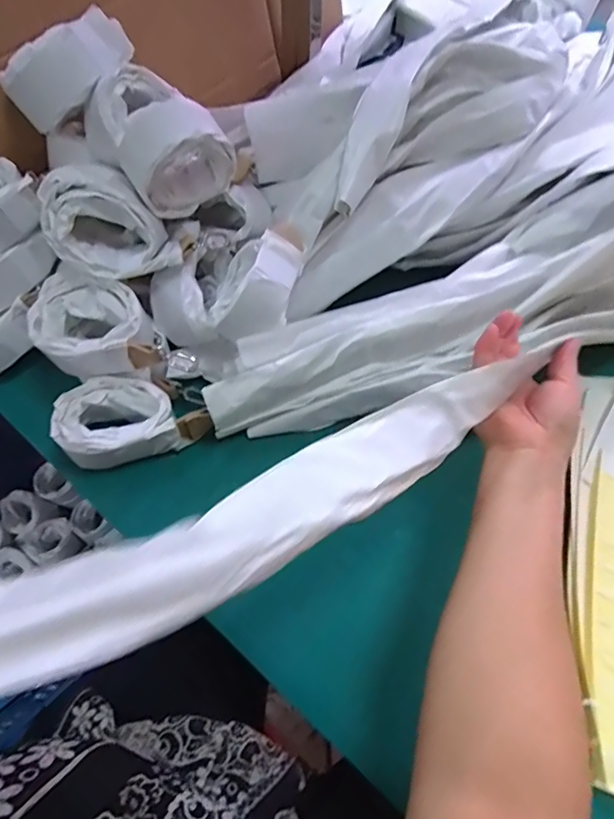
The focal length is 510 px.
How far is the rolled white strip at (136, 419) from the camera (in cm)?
48.4
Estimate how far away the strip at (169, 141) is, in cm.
48.8
